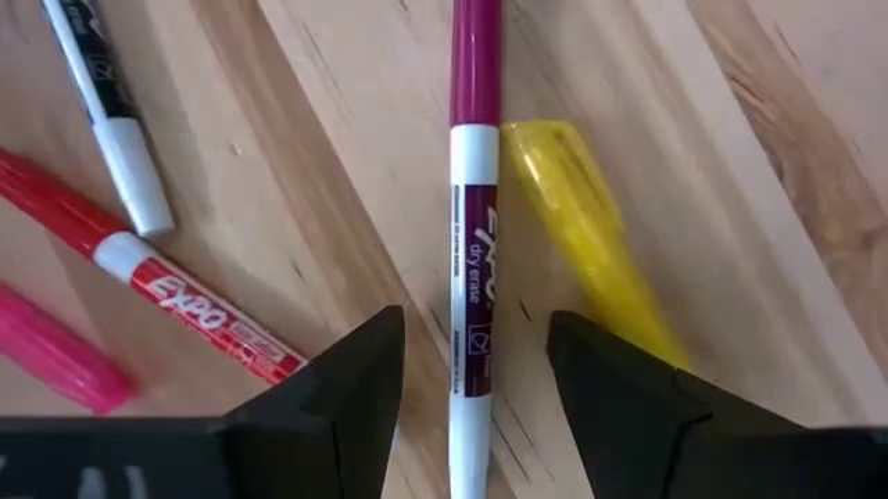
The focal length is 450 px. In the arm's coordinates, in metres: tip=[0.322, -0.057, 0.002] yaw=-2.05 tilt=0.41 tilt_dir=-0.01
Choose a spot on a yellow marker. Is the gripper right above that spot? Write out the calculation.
Yellow marker: pixel (583, 234)
Going straight down, the gripper lands at: (489, 332)
Gap right in the image ~ 0.022 m
Gap up in the image ~ 0.023 m
Image right, in the arm's axes = (cos(yaw), sin(yaw)) = (cos(-2.05), sin(-2.05)) = (-0.461, -0.887)
Image up, in the arm's axes = (-sin(yaw), cos(yaw)) = (0.887, -0.461)
Move = gap right * image right + gap up * image up = 0.022 * (-0.461, -0.887) + 0.023 * (0.887, -0.461) = (0.010, -0.030) m
Target = tip + move = (0.322, -0.057) + (0.010, -0.030) = (0.332, -0.087) m
Distance to move = sqrt(0.010**2 + (-0.030)**2) = 0.032 m
Lined up (within 0.02 m)? 0.032 >= 0.02, so no
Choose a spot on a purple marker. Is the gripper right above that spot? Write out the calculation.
Purple marker: pixel (469, 234)
Going straight down, the gripper lands at: (489, 332)
Gap right in the image ~ -0.003 m
Gap up in the image ~ 0.023 m
Image right, in the arm's axes = (cos(yaw), sin(yaw)) = (cos(-2.05), sin(-2.05)) = (-0.461, -0.887)
Image up, in the arm's axes = (-sin(yaw), cos(yaw)) = (0.887, -0.461)
Move = gap right * image right + gap up * image up = -0.003 * (-0.461, -0.887) + 0.023 * (0.887, -0.461) = (0.022, -0.008) m
Target = tip + move = (0.322, -0.057) + (0.022, -0.008) = (0.344, -0.065) m
Distance to move = sqrt(0.022**2 + (-0.008)**2) = 0.023 m
Lined up (within 0.02 m)? 0.023 >= 0.02, so no
